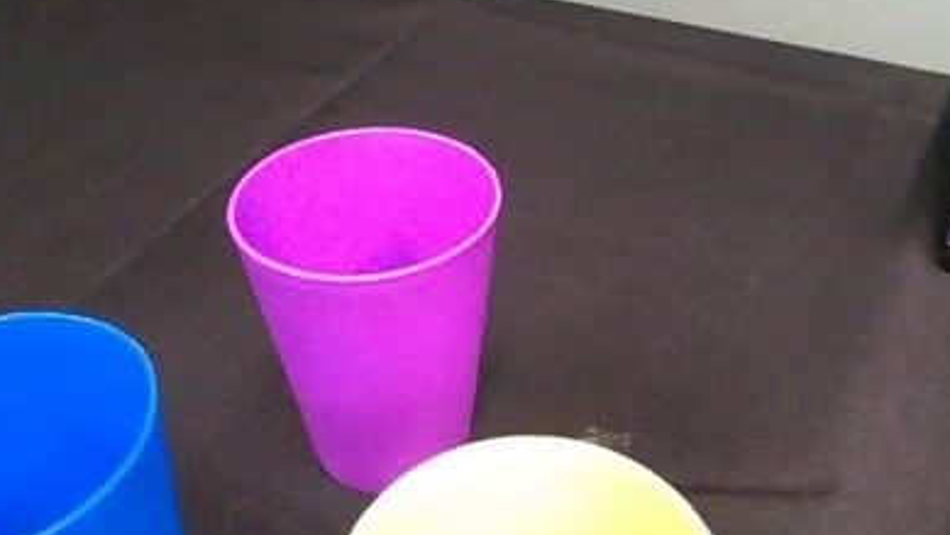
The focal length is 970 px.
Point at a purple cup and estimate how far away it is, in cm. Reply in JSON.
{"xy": [362, 230], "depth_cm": 26.8}
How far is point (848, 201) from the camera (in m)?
0.361
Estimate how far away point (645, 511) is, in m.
0.158
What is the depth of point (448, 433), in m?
0.255
